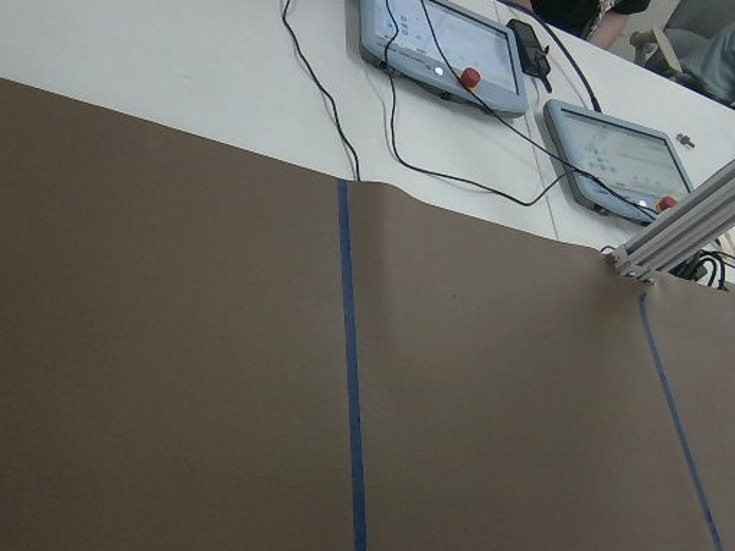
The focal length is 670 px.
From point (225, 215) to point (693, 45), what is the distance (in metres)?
1.94

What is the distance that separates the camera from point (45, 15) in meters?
0.76

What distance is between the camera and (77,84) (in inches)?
28.83

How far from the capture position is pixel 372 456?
1.743 feet

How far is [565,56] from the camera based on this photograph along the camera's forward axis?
1.31m

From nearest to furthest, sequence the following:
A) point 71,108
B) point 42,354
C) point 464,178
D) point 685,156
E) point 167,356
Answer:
point 42,354 < point 167,356 < point 71,108 < point 464,178 < point 685,156

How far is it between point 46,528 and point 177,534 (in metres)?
0.08

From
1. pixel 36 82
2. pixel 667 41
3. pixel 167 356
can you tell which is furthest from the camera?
pixel 667 41

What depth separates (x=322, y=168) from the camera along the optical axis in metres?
0.84

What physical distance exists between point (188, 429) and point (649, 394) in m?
0.51

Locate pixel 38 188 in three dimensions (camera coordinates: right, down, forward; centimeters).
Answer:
(-25.6, -6.8, 52.4)

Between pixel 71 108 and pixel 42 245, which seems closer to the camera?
pixel 42 245

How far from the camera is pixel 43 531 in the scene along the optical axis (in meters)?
0.40

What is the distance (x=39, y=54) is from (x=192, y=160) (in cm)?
26.6

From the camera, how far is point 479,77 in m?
1.03

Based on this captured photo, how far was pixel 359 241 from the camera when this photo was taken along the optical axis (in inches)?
25.64

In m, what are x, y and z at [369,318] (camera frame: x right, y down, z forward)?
(0.002, 0.039, 0.606)

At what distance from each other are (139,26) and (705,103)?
4.119ft

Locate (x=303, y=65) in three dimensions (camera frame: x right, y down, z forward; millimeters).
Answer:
(-88, -287, 930)

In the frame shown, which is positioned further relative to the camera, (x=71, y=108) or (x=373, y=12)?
(x=373, y=12)

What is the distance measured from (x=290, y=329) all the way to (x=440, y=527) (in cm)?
20.0

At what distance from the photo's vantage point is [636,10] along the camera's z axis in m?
1.81
